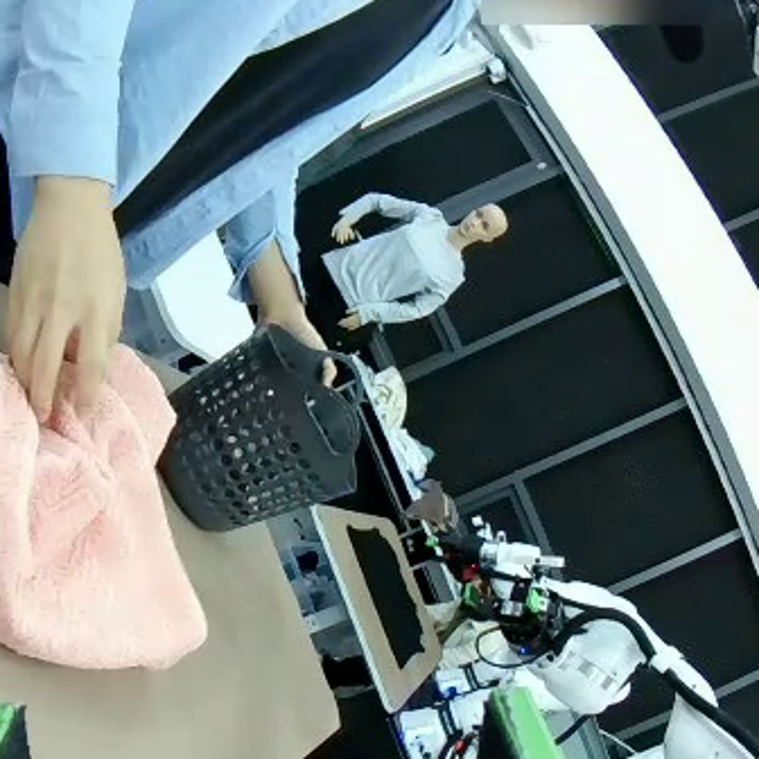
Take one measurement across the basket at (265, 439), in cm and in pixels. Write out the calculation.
True size ~ 20.3 cm
Edge pixels: (233, 351), (283, 511)
Size in the image = sqrt((283 - 233)**2 + (511 - 351)**2) = 168 px
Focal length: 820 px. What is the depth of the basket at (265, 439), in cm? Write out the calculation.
Depth = focal length * true size / size in the image = 820 * 20.3 / 168 = 99.1 cm
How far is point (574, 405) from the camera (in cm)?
489.3
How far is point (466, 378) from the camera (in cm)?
518.5
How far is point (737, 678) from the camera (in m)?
4.314
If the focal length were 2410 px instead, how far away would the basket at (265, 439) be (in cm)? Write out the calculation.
Depth = focal length * true size / size in the image = 2410 * 20.3 / 168 = 291.2 cm
